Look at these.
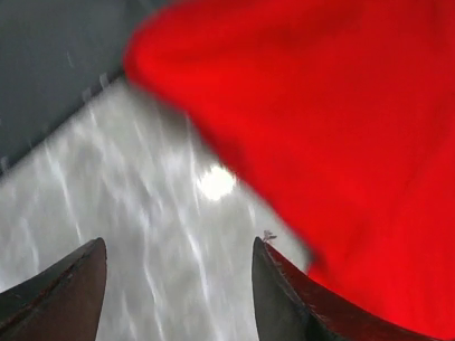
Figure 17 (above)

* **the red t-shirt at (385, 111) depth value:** 0.25 m
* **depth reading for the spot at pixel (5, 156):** 0.21 m
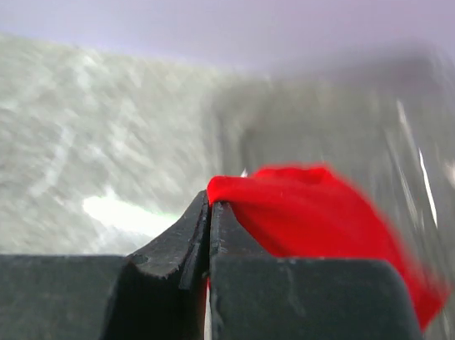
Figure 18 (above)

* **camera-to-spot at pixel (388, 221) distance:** 0.44 m
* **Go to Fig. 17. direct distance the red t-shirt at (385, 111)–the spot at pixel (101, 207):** 0.16 m
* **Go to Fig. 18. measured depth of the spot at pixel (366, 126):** 0.48 m
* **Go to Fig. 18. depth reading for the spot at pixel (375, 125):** 0.48 m
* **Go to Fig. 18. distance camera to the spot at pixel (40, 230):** 0.51 m
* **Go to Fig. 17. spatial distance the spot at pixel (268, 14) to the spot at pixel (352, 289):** 0.16 m
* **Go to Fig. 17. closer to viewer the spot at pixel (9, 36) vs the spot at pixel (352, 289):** The spot at pixel (9, 36)
